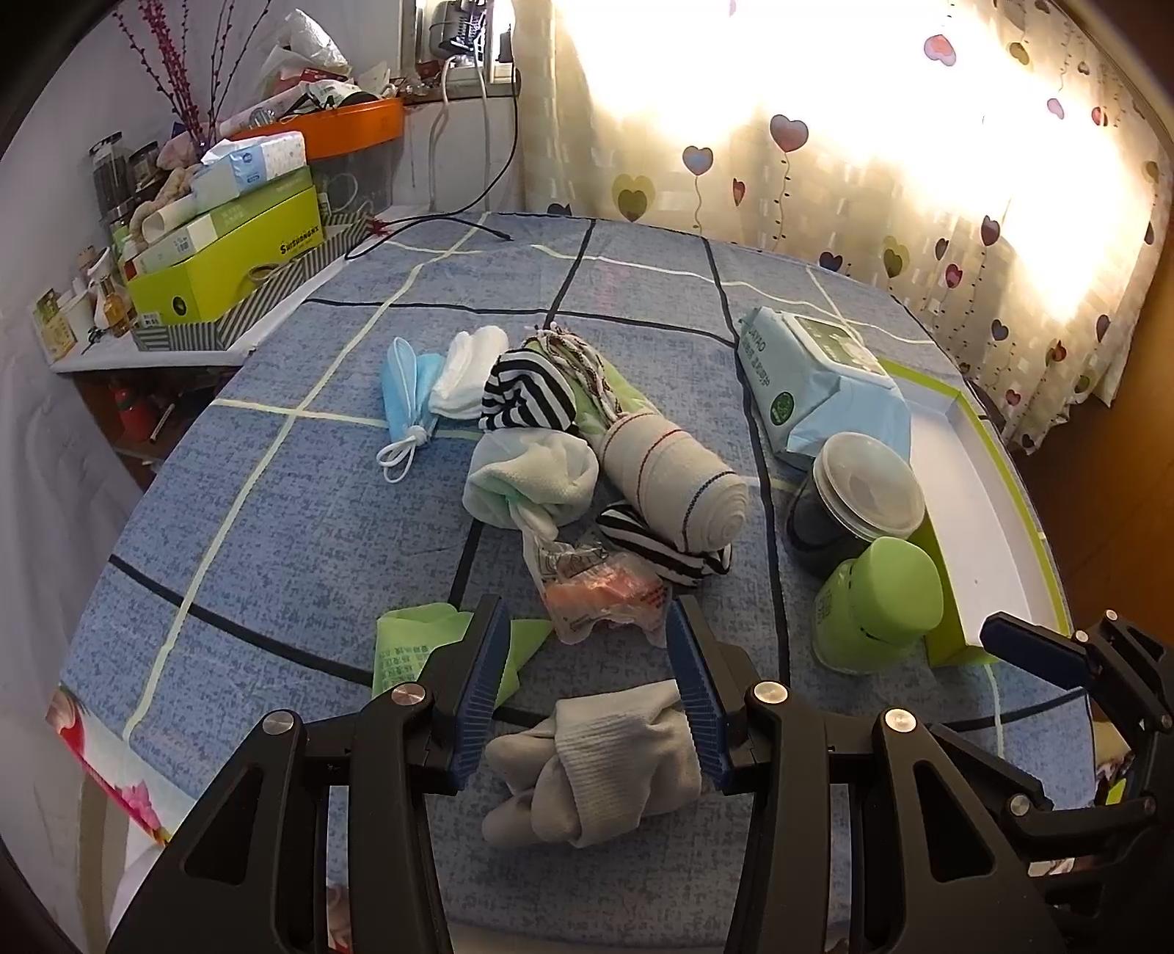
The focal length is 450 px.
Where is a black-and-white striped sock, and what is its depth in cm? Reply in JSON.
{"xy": [621, 521], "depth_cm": 21.5}
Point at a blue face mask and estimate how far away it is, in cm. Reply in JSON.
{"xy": [409, 376], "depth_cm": 26.7}
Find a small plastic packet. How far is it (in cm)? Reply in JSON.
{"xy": [588, 584], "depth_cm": 18.2}
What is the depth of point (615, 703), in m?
0.146
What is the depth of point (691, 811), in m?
0.150
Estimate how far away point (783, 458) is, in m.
0.276
